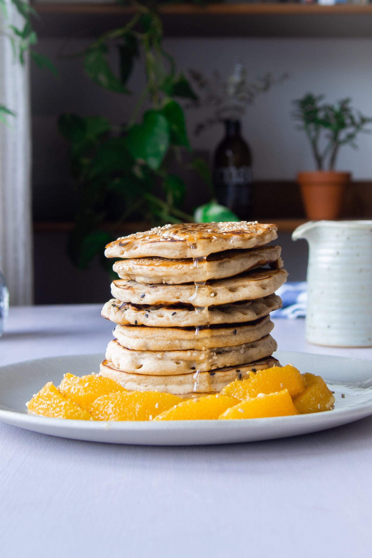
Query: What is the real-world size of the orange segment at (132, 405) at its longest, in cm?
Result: about 4.9 centimeters
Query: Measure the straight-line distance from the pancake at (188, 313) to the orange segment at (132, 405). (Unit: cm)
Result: about 6.5 centimeters
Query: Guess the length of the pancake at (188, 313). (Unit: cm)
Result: about 10.3 centimeters
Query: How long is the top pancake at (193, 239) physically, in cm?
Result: about 10.0 centimeters
